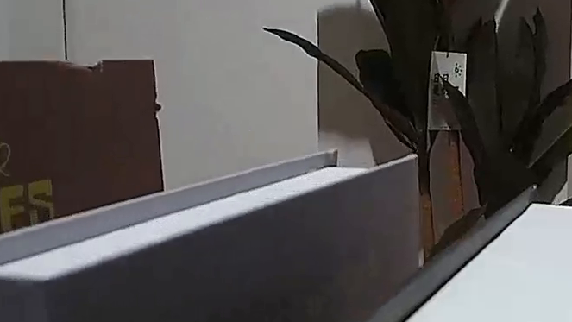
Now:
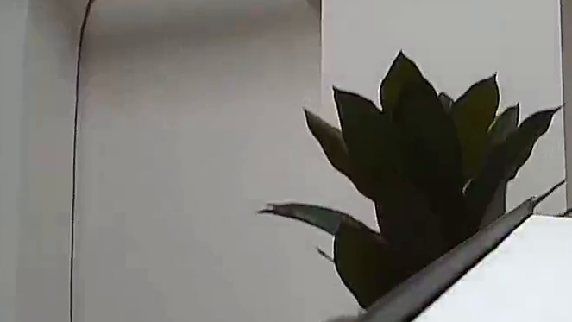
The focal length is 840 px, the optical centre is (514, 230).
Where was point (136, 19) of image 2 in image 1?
out of view
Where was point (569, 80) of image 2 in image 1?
out of view
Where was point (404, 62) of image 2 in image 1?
out of view
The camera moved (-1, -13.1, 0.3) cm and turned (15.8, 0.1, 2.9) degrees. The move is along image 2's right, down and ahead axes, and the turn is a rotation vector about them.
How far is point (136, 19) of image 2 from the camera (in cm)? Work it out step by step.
Match in image 1: out of view, so can't triangulate
Depth by eye: about 201.8 cm
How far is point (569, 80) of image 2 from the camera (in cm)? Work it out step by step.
Match in image 1: out of view, so can't triangulate
Depth by eye: about 158.6 cm
